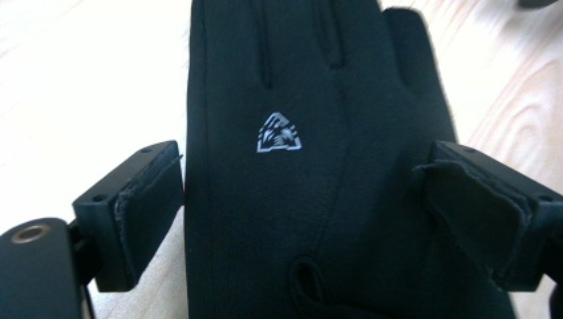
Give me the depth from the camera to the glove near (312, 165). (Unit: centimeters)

11

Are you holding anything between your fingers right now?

Nothing appears firmly gripped

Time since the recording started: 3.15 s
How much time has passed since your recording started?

3.15 s have passed since the recording started.

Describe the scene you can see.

A dark fabric glove with a small pale logo lies on a light surface with visible wood grain on the right. Black gripper fingers reach in from the left and right sides. Part of a dark, blurry object shows at the top right corner.

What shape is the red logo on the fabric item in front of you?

The logo is white, not red, and it is roughly triangular.

